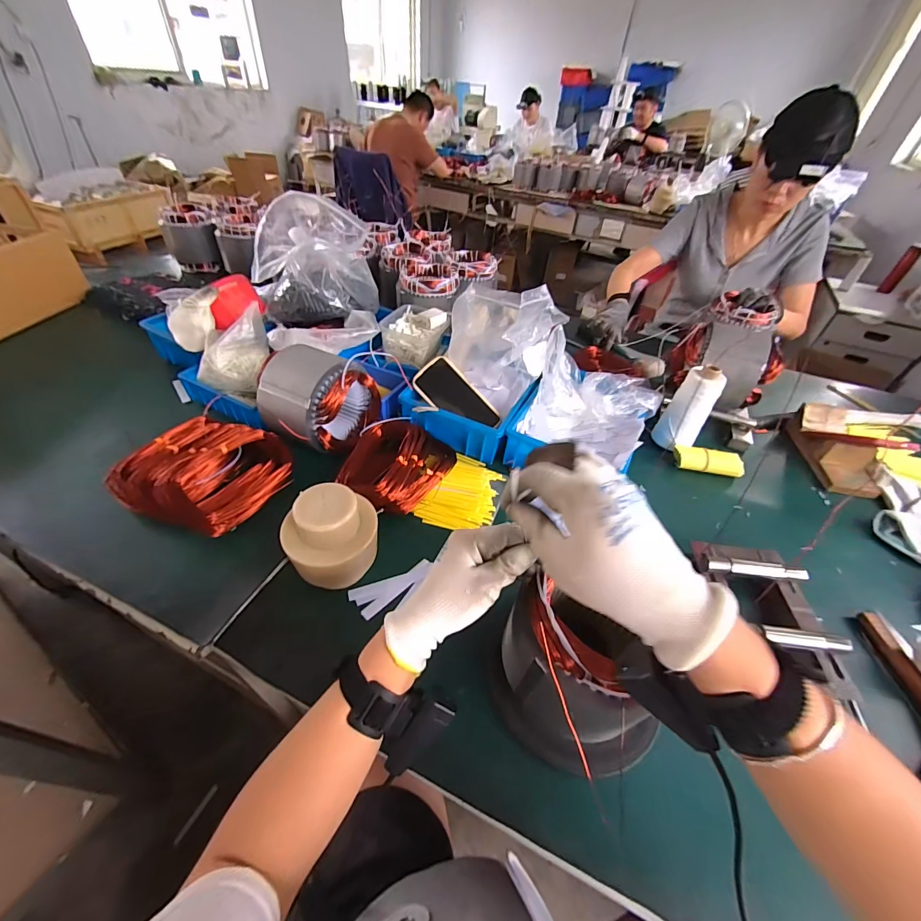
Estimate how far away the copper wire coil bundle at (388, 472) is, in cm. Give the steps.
Edge pixels: (359, 437), (433, 489)
Actual size across the line of sight ≈ 15.1 cm
Size in pixels = √((433 − 359)² + (489 − 437)²) = 90 px
Focal length ≈ 390 px
Depth = focal length × actual size / size in pixels = 390 × 15.1 / 90 = 65.4 cm
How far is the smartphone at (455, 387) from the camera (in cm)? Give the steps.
Edge pixels: (431, 360), (495, 427)
Actual size across the line of sight ≈ 16.9 cm
Size in pixels = √((495 − 431)² + (427 − 360)²) = 93 px
Depth = focal length × actual size / size in pixels = 390 × 16.9 / 93 = 70.9 cm
